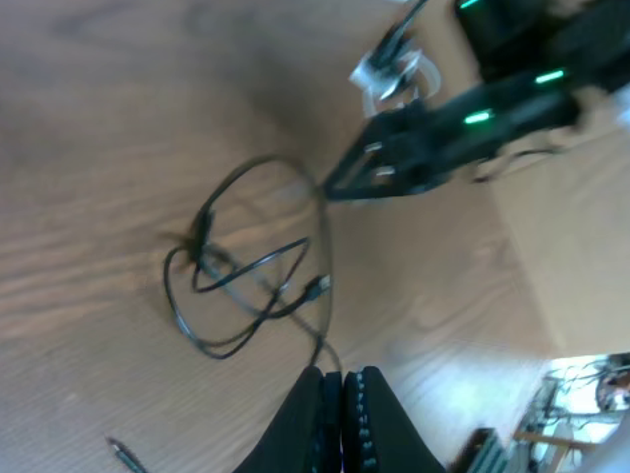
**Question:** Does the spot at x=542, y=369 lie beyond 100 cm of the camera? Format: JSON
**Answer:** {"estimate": false}

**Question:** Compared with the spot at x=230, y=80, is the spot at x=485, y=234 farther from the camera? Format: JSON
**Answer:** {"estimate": true}

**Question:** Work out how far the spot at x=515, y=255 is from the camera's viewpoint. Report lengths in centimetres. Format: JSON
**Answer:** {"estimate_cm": 88.1}

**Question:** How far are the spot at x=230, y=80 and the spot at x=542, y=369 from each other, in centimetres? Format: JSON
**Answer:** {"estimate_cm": 76.9}

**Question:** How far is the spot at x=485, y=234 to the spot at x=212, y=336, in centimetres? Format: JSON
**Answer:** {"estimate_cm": 59.4}

